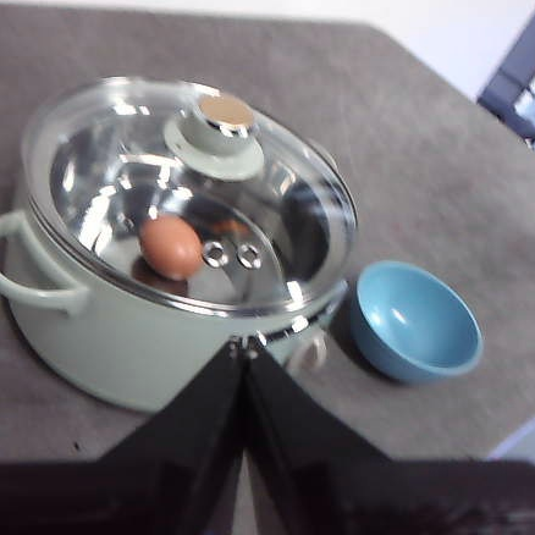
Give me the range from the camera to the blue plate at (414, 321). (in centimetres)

52.8 cm, roughly.

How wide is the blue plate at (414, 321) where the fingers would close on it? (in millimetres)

The blue plate at (414, 321): about 115 mm.

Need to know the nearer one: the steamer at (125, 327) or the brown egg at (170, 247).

The closer one is the steamer.

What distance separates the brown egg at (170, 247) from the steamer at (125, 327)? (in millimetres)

My estimate is 102 mm.

